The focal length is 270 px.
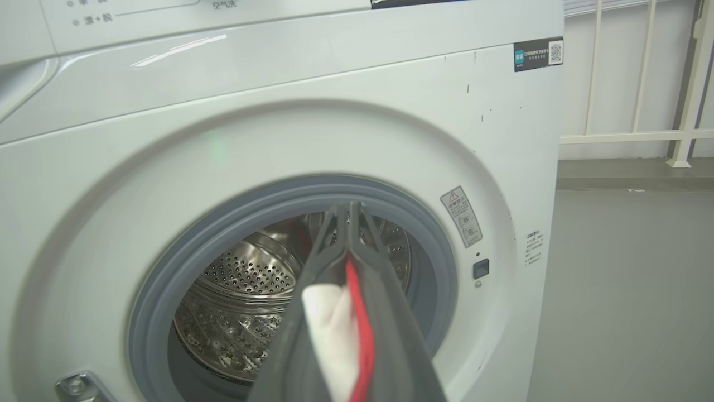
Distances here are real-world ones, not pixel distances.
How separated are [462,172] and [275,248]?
0.50m

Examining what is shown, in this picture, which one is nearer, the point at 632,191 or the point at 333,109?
the point at 333,109

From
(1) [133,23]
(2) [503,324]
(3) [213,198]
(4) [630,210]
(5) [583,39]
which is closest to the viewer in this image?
(1) [133,23]

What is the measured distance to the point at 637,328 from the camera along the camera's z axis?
2.236 feet

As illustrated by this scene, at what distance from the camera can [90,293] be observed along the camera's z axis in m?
0.20

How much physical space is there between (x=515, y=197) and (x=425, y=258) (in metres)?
0.12

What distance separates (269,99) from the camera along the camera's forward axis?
0.19m

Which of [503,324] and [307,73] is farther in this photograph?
[503,324]

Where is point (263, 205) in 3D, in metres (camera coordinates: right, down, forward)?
(-0.074, 0.009, 0.226)

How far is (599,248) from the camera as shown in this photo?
980 millimetres

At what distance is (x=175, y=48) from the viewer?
0.547 feet

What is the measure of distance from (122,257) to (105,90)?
12.2 cm

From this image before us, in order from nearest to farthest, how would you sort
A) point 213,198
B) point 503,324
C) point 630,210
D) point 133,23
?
point 133,23 → point 213,198 → point 503,324 → point 630,210

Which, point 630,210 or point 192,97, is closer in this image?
point 192,97

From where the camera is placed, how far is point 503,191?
286mm

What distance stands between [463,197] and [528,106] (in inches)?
4.25

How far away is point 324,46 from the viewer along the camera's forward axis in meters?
0.19

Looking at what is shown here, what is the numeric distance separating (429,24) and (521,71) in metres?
0.10

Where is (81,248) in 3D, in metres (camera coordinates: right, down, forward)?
(-0.198, 0.040, 0.193)

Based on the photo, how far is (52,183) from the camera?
165mm

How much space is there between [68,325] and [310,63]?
274 mm

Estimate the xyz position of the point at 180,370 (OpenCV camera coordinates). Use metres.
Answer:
(-0.184, 0.187, 0.286)

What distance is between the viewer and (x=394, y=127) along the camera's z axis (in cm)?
23.8
